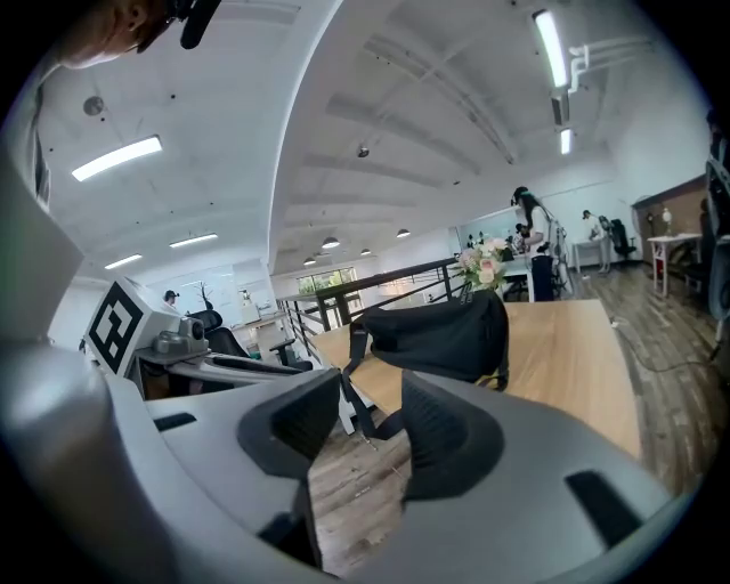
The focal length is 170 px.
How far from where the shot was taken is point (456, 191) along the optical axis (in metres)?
5.27

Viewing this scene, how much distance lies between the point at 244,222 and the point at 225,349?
4.66m

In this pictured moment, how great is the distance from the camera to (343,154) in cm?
305.9

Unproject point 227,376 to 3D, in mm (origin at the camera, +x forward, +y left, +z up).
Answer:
(95, 100, -64)

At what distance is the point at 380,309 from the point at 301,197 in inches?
187.53

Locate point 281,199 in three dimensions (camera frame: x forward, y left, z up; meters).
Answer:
(1.736, 0.990, 1.014)

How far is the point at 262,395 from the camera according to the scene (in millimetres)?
53

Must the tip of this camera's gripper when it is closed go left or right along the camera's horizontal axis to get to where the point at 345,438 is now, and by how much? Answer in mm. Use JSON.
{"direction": "left", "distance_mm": 144}

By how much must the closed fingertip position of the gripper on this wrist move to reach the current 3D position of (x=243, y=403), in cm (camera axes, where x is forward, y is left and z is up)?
(-6.2, 3.5, 1.4)

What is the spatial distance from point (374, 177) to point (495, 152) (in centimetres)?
343.7

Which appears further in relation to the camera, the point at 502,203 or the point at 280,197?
the point at 502,203

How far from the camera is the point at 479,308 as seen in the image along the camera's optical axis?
310 millimetres

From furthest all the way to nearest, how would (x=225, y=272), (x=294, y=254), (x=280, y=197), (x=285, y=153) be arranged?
(x=294, y=254), (x=225, y=272), (x=280, y=197), (x=285, y=153)

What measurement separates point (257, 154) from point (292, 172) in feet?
6.78

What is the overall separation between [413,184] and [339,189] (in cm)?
235.7

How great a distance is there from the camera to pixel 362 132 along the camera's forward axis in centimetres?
253.3

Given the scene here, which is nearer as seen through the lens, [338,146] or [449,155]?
[338,146]

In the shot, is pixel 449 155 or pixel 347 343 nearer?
pixel 347 343

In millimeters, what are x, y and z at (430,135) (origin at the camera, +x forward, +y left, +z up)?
(2758, -1317, 3156)

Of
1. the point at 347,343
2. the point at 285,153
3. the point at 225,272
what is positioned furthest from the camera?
the point at 225,272

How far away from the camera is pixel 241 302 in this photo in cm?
438.9

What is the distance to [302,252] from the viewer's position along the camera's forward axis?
6438mm

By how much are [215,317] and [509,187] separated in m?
7.09

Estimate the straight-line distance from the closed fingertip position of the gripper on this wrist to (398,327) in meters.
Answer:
0.41

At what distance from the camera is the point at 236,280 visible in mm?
4428

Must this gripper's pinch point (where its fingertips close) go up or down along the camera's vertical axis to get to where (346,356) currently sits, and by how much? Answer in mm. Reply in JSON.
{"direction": "down", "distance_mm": 217}

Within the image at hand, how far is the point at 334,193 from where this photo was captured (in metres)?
4.46
